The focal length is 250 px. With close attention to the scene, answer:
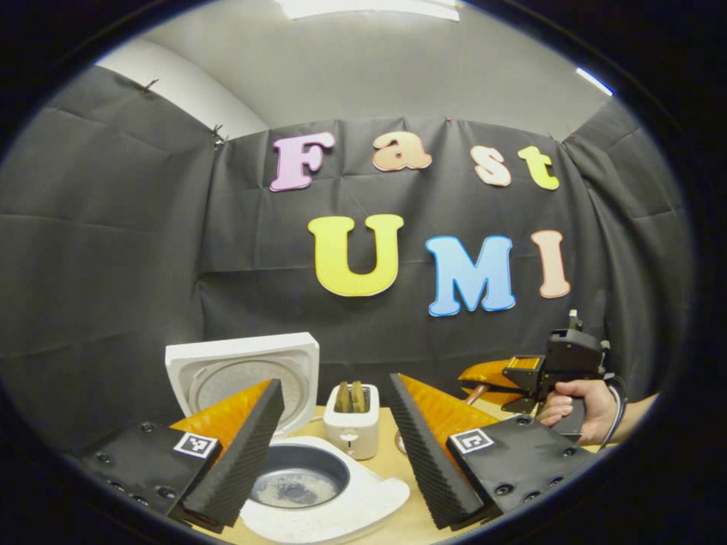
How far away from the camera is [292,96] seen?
149.5 centimetres

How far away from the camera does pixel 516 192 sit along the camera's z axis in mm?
754

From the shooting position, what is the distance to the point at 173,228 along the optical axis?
24.69 inches

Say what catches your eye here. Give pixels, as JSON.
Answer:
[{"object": "open rice cooker", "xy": [299, 484]}, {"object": "white toaster", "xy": [352, 420]}, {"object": "wooden table", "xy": [409, 515]}]

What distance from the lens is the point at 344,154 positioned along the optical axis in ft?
2.607

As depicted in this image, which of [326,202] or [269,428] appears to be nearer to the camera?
[269,428]

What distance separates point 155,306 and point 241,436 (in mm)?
730

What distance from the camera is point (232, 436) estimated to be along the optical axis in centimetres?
6.8

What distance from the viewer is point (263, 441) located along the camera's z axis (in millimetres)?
84

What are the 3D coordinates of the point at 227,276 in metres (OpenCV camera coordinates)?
(-0.483, 0.016, 0.767)

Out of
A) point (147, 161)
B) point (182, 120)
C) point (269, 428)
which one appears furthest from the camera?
point (182, 120)

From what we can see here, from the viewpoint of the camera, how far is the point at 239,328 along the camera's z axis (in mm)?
763

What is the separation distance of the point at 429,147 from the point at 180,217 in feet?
3.147

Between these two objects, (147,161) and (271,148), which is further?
(271,148)

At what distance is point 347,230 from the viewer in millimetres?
763

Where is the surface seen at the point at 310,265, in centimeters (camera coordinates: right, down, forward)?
(-16.9, -2.7, 76.7)

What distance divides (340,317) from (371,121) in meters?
0.863

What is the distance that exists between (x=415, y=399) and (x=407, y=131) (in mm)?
989
